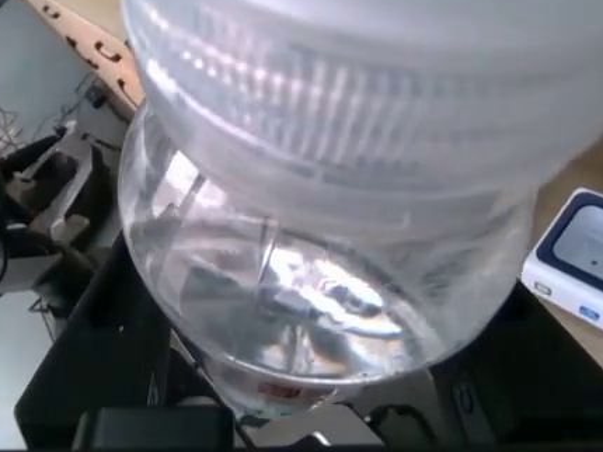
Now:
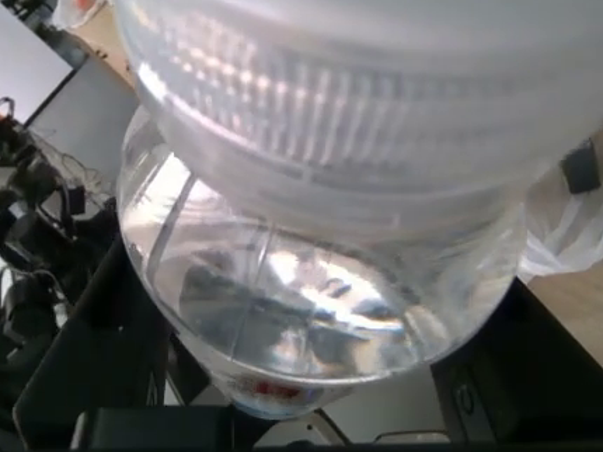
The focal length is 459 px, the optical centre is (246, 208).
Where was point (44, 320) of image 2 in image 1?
out of view
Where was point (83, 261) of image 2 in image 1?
out of view
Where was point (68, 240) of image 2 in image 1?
out of view
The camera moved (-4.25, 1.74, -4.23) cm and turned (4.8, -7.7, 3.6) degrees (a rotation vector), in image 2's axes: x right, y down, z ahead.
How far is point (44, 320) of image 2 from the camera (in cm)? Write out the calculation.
Match in image 1: out of view, so can't triangulate
Estimated depth ≈ 57.2 cm
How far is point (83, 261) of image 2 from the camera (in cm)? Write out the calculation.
Match in image 1: out of view, so can't triangulate
Estimated depth ≈ 57.8 cm
